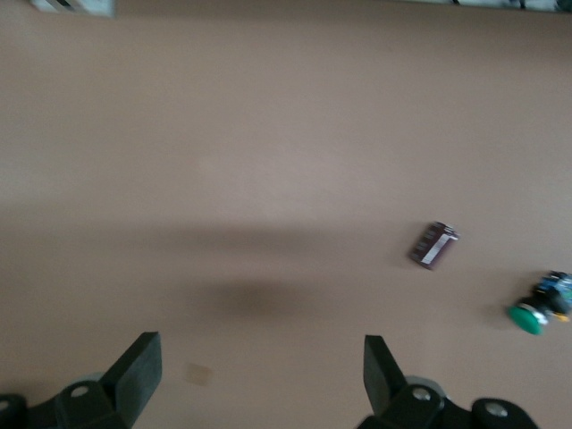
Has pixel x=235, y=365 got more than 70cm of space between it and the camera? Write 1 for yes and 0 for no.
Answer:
0
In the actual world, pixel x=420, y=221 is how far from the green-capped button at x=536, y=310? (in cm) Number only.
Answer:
16.5
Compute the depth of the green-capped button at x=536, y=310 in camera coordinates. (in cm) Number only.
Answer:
39.4
